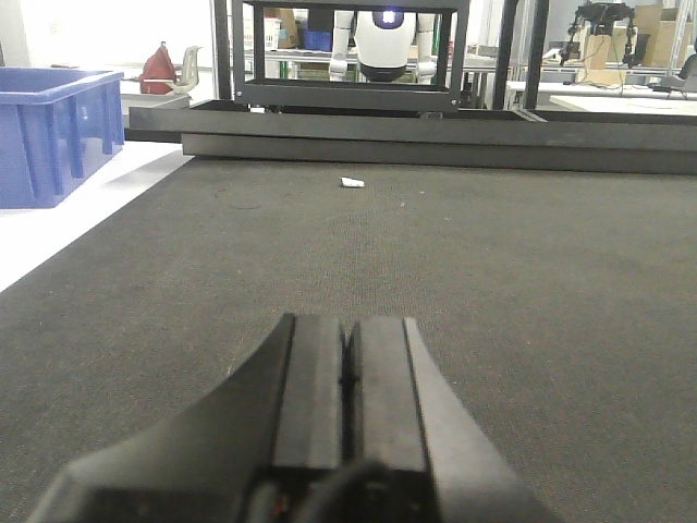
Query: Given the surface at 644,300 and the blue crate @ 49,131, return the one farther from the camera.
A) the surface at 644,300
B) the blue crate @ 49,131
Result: B) the blue crate @ 49,131
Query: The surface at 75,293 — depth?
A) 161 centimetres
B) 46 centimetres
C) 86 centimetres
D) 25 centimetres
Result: B) 46 centimetres
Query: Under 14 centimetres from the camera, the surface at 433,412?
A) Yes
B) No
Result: A) Yes
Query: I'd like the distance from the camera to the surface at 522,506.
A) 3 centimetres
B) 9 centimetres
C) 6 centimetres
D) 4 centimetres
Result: C) 6 centimetres
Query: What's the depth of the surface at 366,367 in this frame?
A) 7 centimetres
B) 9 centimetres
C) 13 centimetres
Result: B) 9 centimetres
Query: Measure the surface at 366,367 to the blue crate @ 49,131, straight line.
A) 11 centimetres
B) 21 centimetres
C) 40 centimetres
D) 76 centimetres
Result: D) 76 centimetres
